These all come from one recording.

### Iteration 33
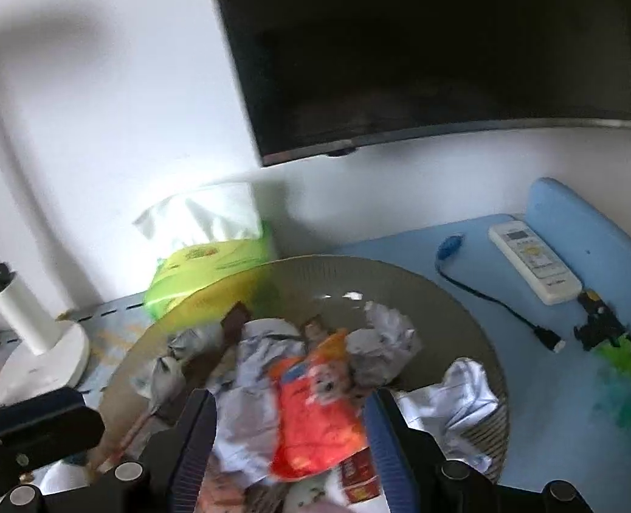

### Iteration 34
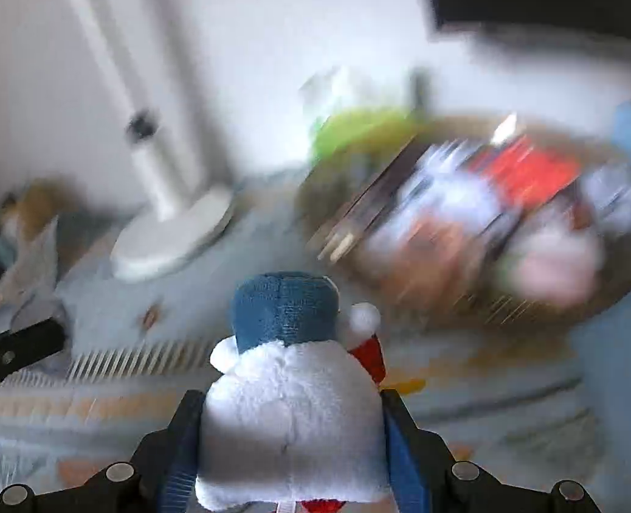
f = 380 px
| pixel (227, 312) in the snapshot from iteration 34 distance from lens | 30.3 cm |
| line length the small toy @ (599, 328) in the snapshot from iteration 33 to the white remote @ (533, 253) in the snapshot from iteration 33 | 11.3 cm |
